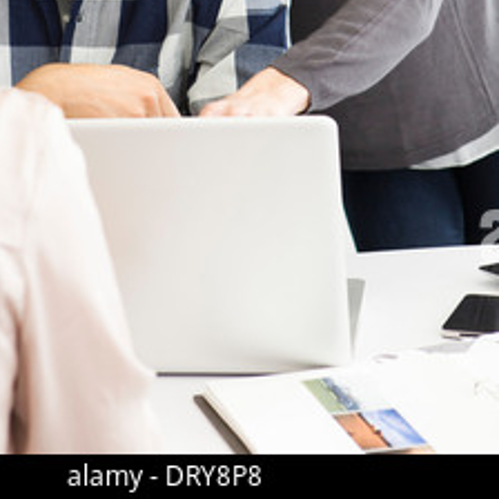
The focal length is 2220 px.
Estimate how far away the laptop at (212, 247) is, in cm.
171.9
